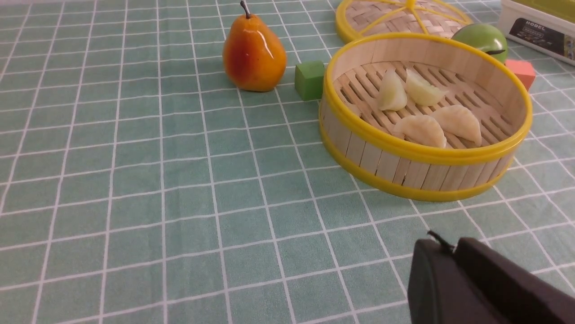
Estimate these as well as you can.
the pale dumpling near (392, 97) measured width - 2.9 cm
